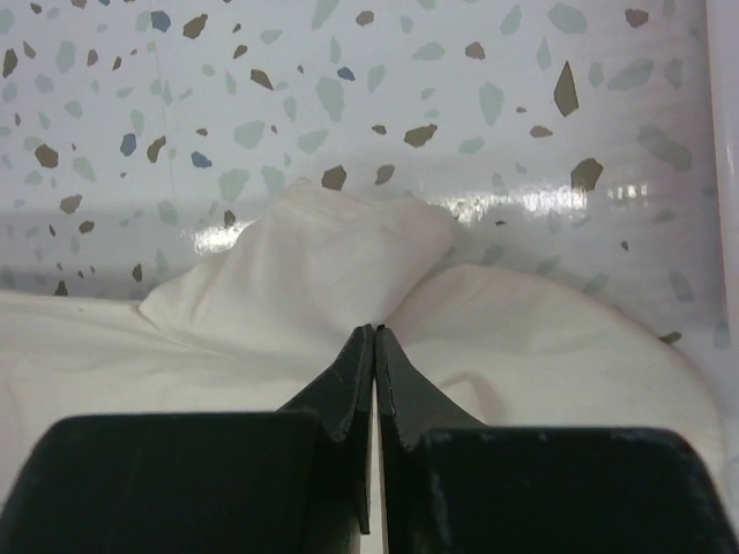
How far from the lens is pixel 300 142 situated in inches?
10.77

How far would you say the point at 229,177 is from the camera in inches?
11.33

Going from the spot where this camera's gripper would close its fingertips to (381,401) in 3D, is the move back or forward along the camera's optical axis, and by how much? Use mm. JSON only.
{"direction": "back", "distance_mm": 61}

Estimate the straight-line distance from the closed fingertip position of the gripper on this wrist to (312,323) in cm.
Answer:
11.4

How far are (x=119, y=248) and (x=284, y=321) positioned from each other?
14.5 cm

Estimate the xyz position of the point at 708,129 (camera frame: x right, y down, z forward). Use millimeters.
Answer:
(162, -76, 221)

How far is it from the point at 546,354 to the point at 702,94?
15.1 centimetres

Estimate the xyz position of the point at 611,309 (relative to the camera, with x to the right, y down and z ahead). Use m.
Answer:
(0.125, 0.014, 0.242)

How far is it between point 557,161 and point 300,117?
149mm

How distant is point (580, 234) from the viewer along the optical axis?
0.794 feet

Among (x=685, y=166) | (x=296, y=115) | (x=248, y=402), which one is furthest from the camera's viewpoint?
(x=248, y=402)

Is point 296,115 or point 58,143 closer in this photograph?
point 296,115

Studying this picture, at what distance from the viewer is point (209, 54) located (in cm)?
28.0

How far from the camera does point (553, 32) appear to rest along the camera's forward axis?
0.233m

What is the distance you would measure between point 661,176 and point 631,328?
80 millimetres

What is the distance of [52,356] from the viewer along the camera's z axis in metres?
0.337

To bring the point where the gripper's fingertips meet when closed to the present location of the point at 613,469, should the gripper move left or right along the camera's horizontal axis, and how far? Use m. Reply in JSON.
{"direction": "right", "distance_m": 0.018}

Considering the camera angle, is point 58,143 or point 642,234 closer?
point 642,234

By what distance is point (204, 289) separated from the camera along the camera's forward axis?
0.911ft

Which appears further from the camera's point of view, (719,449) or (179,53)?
(179,53)

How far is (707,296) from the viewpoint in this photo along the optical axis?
231mm

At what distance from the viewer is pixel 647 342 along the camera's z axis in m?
0.239

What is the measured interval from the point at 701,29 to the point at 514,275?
14.7 centimetres

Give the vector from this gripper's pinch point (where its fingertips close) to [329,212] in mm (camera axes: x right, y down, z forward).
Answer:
(-26, -58, 107)

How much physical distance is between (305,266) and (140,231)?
13.5cm

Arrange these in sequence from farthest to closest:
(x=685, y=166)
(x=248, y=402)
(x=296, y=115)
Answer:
(x=248, y=402) > (x=296, y=115) > (x=685, y=166)

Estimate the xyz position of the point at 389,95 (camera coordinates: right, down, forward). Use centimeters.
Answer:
(0.6, -10.7, 25.7)
